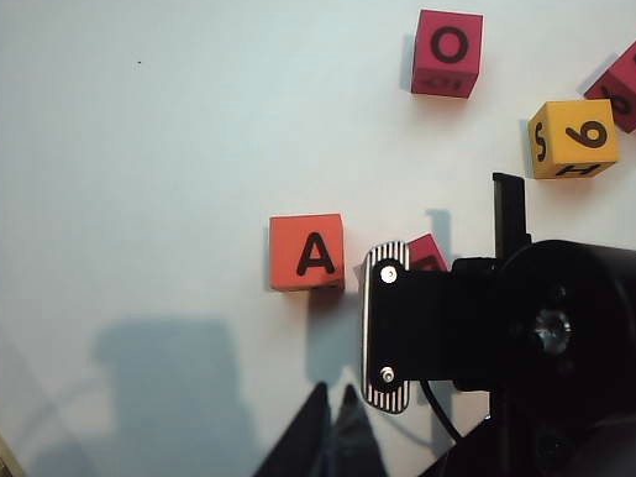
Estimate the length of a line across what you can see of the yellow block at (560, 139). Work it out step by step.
Actual size ≈ 6.5 cm
Opposite edges: (530, 141), (615, 137)
Size in the image = √((615 − 530)² + (141 − 137)²) = 85 px
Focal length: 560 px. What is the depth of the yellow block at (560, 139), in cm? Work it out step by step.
Depth = focal length × actual size ÷ size in the image = 560 × 6.5 ÷ 85 = 42.8 cm
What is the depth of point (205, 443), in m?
0.416
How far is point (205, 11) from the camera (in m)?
0.499
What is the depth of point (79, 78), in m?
0.481
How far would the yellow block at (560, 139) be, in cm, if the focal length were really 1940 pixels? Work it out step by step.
Depth = focal length × actual size ÷ size in the image = 1940 × 6.5 ÷ 85 = 148.4 cm
